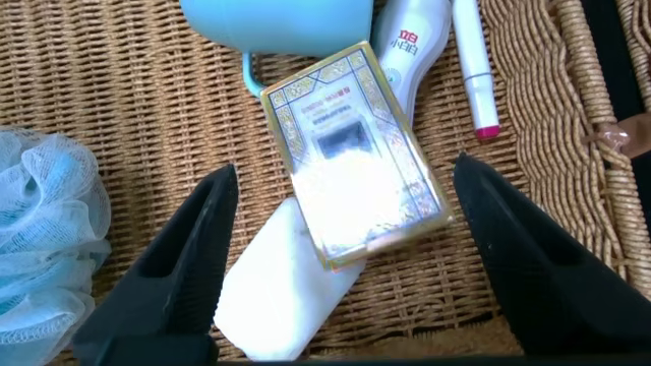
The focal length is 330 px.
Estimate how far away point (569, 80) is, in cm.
15.3
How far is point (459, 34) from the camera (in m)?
0.194
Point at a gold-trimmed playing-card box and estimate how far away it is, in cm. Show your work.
Location: (367, 188)
Endpoints: (313, 65), (391, 247)
Apparent span = sqrt((391 - 313)^2 + (247 - 65)^2) = 198 px
True span: about 8.9 cm
Distance = focal length * true span / apparent span = 330 * 8.9 / 198 = 14.8 cm
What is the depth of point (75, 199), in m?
0.159
